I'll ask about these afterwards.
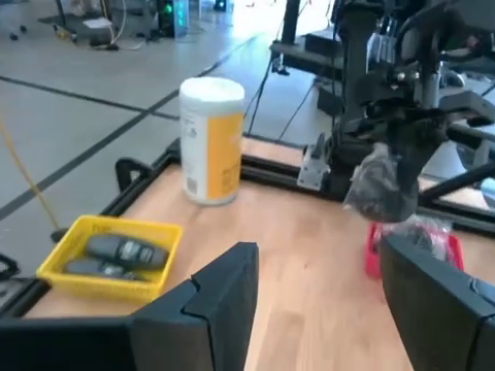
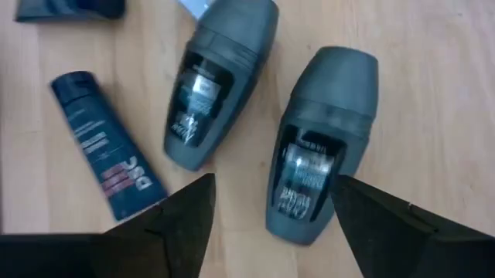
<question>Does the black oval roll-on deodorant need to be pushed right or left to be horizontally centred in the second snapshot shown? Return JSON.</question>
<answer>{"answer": "left"}</answer>
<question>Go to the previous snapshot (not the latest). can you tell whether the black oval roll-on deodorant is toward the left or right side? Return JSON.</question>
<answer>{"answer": "left"}</answer>
